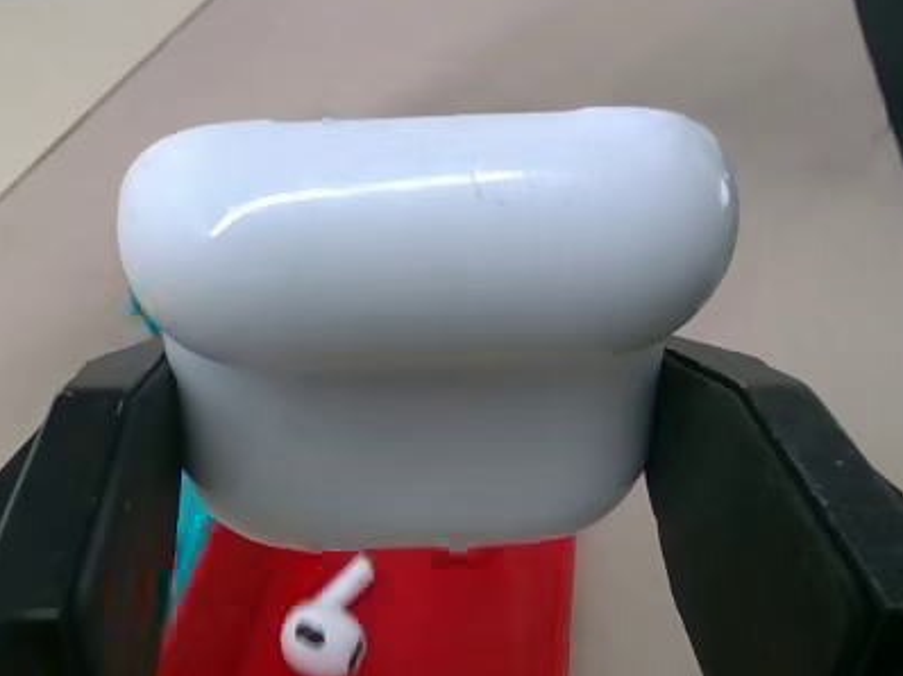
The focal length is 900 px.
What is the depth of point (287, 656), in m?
0.193
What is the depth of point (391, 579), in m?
0.212
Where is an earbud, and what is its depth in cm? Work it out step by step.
Position in the image: (325, 643)
Endpoints: (288, 614), (356, 620)
Apparent span = √((356 − 288)² + (620 − 614)²) = 68 px
True span ≈ 1.5 cm
Distance = focal length × true span ÷ apparent span = 900 × 1.5 ÷ 68 = 19.9 cm
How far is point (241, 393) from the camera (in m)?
0.084
